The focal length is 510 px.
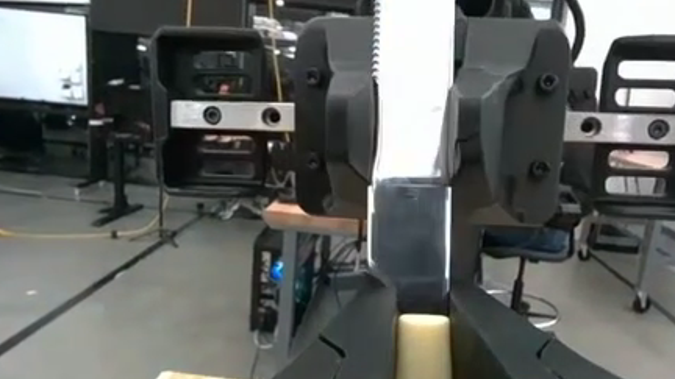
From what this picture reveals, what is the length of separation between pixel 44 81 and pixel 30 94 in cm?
17.6

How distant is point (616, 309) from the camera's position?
10.797 feet

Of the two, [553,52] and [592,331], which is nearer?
[553,52]

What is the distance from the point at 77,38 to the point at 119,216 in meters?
1.69

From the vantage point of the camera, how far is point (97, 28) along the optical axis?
474.7 centimetres

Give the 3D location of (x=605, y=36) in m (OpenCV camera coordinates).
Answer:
(2.304, -1.316, 4.232)

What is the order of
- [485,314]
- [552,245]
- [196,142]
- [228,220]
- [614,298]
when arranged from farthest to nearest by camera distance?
[228,220] → [614,298] → [552,245] → [196,142] → [485,314]

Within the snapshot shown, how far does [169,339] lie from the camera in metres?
2.54

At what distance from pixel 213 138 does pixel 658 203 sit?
0.522 ft

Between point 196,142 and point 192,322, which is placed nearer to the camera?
point 196,142

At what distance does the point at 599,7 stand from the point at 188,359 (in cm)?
420.6

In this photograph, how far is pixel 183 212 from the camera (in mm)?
4669

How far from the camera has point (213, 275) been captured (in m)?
3.39

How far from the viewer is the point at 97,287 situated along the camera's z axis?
3.08 m

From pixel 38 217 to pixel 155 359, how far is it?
2.55 m

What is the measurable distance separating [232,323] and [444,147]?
2.80 meters

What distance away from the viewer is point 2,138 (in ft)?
16.25

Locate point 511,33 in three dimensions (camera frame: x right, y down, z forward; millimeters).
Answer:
(51, -46, 147)

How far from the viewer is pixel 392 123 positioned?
0.344ft

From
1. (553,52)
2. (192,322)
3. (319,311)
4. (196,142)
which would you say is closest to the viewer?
(553,52)

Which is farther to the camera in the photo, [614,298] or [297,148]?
[614,298]

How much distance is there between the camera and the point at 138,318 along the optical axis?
272.5 centimetres

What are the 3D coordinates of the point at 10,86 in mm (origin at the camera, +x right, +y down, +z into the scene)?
(-2958, -928, 4803)
